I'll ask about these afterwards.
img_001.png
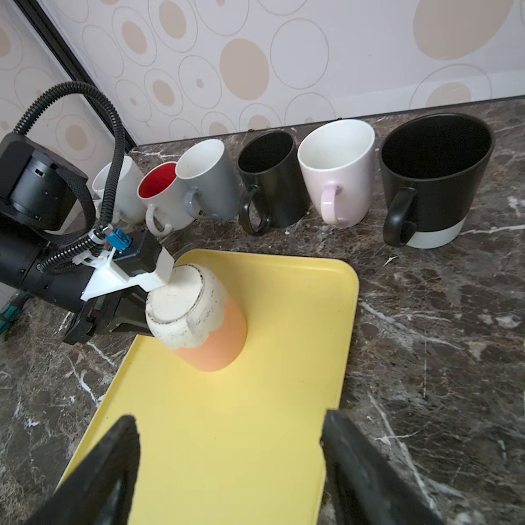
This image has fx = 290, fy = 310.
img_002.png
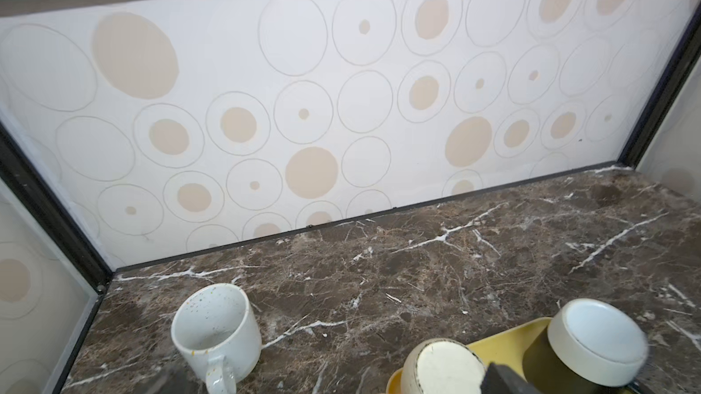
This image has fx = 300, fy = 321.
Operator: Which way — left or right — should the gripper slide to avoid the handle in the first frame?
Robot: Left.
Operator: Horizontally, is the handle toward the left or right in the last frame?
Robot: Left.
